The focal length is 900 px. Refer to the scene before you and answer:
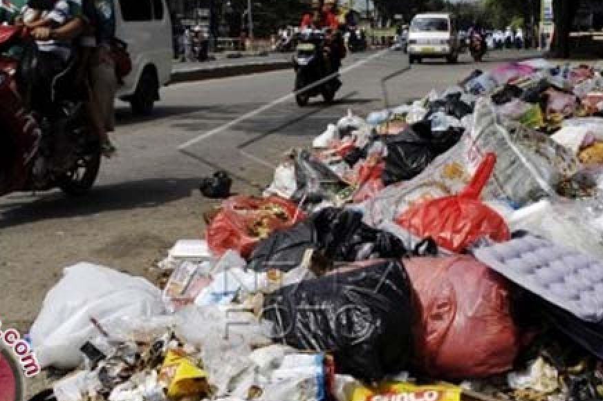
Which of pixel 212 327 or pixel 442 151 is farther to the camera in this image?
pixel 442 151

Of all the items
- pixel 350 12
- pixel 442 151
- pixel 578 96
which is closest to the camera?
pixel 442 151

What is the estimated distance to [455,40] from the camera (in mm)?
33244

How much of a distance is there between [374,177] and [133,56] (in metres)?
6.86

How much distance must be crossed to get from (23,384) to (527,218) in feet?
7.90

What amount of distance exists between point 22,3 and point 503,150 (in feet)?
10.4

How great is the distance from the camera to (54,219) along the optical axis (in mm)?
5900

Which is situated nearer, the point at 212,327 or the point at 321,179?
the point at 212,327

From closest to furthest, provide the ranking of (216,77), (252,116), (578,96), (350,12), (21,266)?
1. (21,266)
2. (578,96)
3. (252,116)
4. (350,12)
5. (216,77)

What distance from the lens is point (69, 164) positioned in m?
5.92

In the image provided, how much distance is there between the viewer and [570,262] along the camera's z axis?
11.3 feet

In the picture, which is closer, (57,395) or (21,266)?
(57,395)

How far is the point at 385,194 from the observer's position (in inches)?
201

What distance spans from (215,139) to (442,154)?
173 inches

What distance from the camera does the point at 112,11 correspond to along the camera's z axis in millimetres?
10859

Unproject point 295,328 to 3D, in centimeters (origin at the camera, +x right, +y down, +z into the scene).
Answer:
(-2, 45, 315)

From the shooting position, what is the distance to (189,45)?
3343 cm

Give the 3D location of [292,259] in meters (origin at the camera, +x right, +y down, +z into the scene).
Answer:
(-0.04, 0.26, 3.93)

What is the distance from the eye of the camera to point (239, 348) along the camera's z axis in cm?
313

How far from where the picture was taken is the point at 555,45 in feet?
103

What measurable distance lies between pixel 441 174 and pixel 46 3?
2.59 m

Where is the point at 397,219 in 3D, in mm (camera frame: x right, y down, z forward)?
(465, 93, 4338)

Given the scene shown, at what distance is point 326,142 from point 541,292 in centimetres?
492
